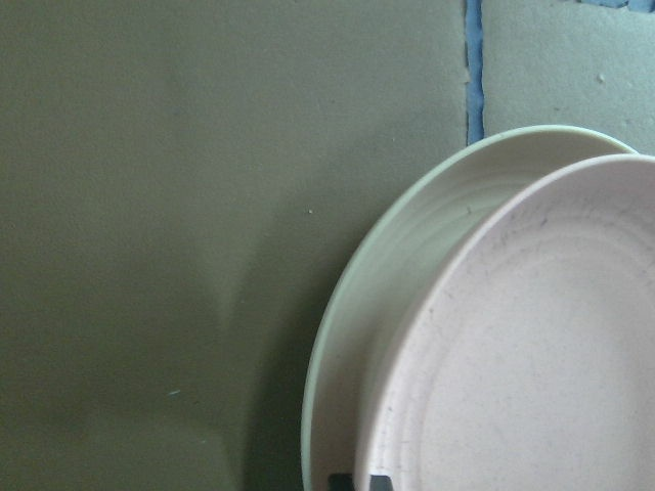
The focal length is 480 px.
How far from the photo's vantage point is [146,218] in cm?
15.9

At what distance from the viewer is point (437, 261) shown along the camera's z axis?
0.624 ft

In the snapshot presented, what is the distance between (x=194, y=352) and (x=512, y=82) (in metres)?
0.18

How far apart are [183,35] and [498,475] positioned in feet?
0.66

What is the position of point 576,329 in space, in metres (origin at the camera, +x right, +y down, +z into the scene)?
(0.105, 0.035, 0.201)

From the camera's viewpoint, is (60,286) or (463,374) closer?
(60,286)

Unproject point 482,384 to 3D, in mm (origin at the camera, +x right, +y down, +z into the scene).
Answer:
(60, 53, 185)

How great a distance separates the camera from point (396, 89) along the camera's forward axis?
191 millimetres

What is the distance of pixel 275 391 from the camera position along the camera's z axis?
180mm

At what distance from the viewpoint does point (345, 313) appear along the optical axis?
0.18 metres

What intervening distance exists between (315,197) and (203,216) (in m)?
0.04

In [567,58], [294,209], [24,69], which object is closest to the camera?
[24,69]

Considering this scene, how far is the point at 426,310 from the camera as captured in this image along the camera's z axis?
0.16 meters

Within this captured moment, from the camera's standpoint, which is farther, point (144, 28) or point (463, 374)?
point (463, 374)

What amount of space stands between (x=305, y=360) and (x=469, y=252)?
74 mm

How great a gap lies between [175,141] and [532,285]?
14.7 centimetres

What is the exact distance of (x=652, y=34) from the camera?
0.24 metres

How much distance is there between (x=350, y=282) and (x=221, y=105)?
0.08 metres

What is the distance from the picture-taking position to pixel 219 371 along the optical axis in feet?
0.56

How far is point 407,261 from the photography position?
0.19 metres

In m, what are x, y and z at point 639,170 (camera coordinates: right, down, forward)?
(0.116, -0.029, 0.177)

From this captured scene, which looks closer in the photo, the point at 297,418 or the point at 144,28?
the point at 144,28

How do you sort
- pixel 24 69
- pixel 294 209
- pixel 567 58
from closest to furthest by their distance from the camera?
pixel 24 69 → pixel 294 209 → pixel 567 58
